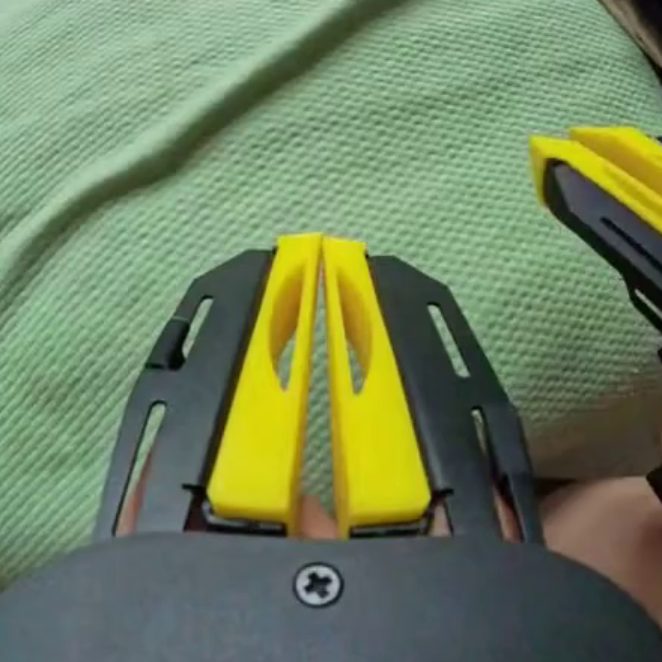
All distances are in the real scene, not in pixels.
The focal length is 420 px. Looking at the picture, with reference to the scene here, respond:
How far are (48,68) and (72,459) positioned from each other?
27.1 cm

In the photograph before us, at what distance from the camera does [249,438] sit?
75 mm

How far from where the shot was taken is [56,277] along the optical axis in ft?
0.734

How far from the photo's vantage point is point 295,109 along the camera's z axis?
9.11 inches

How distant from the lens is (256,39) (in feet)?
0.767

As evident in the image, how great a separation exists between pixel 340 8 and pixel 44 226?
0.797ft

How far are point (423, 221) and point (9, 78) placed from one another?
31.8 cm

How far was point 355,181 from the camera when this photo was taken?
0.229 m

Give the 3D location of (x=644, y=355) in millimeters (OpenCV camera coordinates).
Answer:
(202, 23, 230)

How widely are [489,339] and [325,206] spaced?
11.7 cm

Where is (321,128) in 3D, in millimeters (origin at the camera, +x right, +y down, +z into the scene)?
(-6, -120, 231)

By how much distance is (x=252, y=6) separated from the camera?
0.782ft

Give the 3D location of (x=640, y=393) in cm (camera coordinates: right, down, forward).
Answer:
(20.5, 4.9, 23.9)

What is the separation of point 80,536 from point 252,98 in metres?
0.293

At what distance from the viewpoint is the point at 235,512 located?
67 millimetres

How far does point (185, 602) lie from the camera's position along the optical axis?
0.050 meters

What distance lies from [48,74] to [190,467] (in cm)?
31.2

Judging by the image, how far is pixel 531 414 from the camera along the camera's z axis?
229mm
